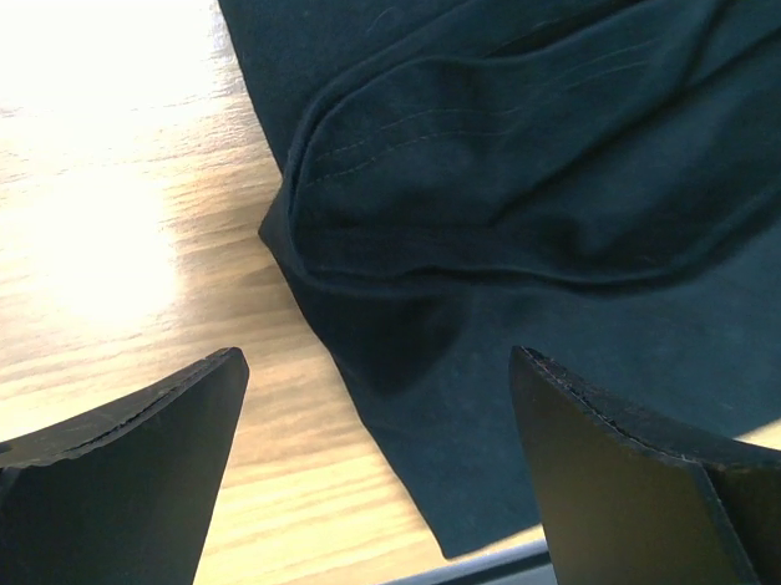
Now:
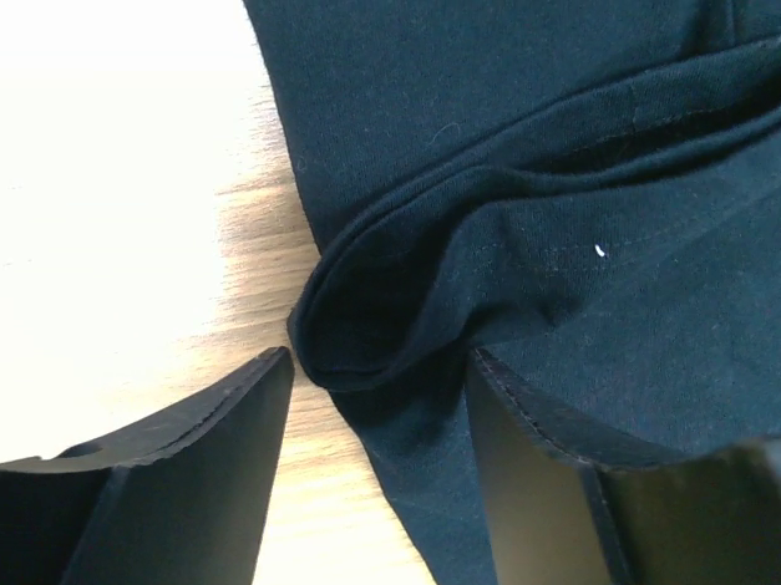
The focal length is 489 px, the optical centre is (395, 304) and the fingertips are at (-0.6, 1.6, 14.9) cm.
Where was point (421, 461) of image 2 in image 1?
[402, 386]
